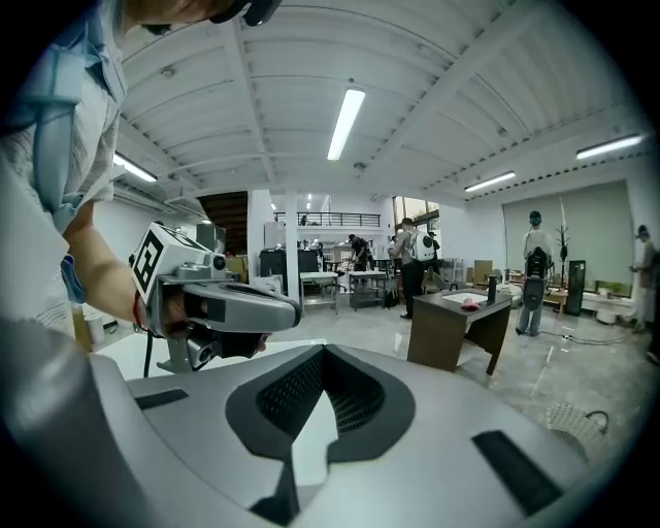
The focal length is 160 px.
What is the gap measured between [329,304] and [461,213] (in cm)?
504.8

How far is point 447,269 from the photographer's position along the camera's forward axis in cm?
436.2

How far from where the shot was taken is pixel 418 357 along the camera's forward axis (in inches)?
40.30

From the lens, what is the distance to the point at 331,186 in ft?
10.329

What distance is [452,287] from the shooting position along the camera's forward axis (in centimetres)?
230.3

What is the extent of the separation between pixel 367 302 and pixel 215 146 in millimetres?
4218

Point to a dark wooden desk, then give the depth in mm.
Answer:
(454, 331), 735 mm

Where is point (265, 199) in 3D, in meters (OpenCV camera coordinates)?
(-1.766, -1.990, 4.136)

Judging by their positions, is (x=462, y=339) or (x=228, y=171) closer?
(x=462, y=339)

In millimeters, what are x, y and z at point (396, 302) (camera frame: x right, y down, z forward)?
(1563, 773, 3260)

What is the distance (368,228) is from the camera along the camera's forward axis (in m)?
5.301

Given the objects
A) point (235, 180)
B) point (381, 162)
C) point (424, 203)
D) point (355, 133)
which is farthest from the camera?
point (424, 203)

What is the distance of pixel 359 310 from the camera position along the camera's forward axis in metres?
3.125

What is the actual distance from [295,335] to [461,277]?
5.215 meters

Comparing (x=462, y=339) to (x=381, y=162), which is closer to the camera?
(x=462, y=339)

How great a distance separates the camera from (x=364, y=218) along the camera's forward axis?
209.98 inches

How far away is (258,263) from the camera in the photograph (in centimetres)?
354.2

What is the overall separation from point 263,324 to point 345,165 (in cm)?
334.4
